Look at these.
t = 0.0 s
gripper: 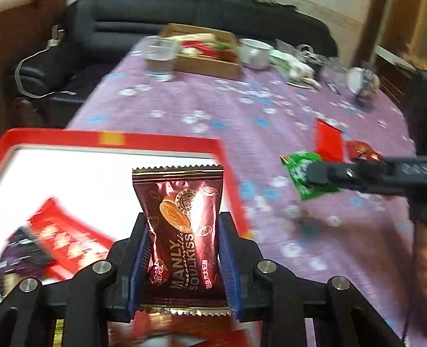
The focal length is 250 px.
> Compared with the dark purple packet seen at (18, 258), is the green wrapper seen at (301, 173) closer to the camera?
no
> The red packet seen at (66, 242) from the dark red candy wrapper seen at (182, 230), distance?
Roughly 0.112 m in a straight line.
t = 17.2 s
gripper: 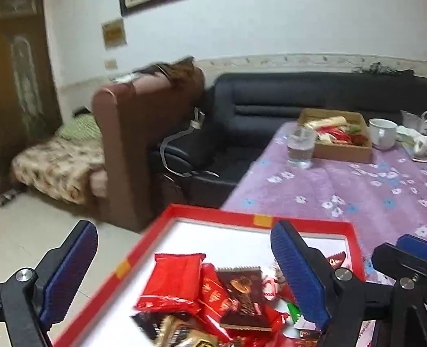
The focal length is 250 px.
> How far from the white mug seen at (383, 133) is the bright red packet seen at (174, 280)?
Roughly 0.591 m in a straight line.
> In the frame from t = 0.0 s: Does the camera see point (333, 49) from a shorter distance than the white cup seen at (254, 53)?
no
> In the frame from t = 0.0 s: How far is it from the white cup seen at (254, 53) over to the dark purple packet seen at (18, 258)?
Around 0.603 m, point to point.
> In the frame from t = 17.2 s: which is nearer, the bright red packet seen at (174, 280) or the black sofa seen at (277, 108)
The bright red packet is closer to the camera.
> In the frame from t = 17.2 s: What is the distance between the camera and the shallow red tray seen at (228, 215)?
Looks like 0.342 m.
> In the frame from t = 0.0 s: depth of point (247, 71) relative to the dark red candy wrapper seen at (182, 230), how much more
0.467 m farther.
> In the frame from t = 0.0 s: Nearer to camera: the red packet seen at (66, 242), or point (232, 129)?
the red packet seen at (66, 242)
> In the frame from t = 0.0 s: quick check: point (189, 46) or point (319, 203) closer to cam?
Point (319, 203), by the look of it.
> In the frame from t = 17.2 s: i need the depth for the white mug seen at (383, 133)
About 0.522 m.
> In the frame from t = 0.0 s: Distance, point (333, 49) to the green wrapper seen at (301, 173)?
My estimate is 1.792 m.
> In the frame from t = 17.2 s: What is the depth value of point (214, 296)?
Approximately 0.220 m.
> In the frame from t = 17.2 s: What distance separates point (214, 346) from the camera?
Roughly 0.152 m.
